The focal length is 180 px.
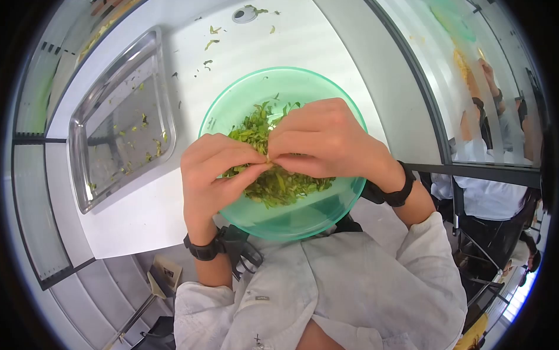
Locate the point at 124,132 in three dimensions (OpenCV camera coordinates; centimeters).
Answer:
(-37.1, -9.9, 30.4)

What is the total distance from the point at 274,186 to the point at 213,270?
0.193 m

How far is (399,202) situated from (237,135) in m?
0.266

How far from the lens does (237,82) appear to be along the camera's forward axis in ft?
0.708

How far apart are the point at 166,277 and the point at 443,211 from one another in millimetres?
1980

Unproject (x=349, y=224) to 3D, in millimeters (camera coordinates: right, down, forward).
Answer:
(196, 141, 470)

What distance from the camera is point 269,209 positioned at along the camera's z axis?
0.950 ft

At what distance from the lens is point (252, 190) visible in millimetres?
285

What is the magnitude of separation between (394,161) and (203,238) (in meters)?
0.285

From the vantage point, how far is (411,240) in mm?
232

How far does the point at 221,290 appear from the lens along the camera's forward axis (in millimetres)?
283

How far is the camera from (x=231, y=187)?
0.627 ft

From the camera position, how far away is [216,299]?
9.92 inches

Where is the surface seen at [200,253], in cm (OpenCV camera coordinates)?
(-12.2, 12.1, 24.1)

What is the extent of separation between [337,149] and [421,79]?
0.162 m

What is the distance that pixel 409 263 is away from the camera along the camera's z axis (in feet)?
0.687

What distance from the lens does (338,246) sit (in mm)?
320
